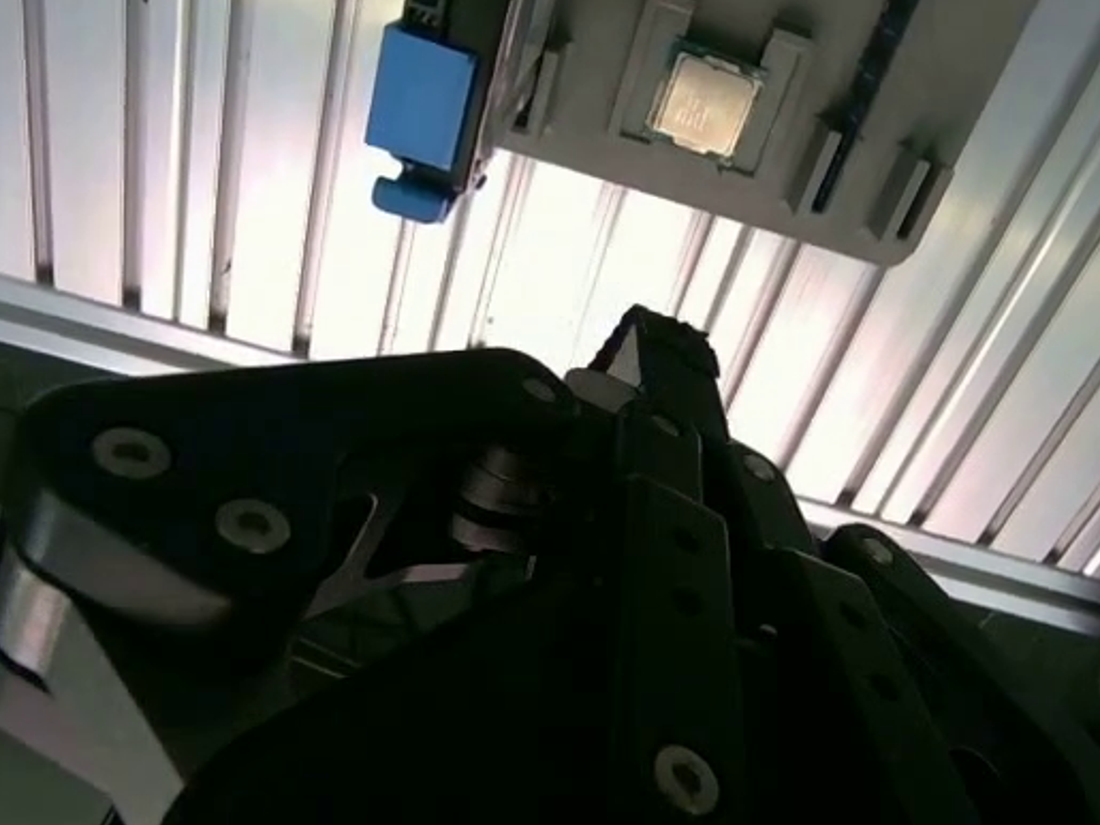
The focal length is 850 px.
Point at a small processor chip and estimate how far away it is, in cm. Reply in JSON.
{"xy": [708, 97], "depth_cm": 31.7}
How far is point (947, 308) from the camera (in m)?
0.38
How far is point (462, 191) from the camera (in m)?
0.20
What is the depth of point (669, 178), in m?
0.34
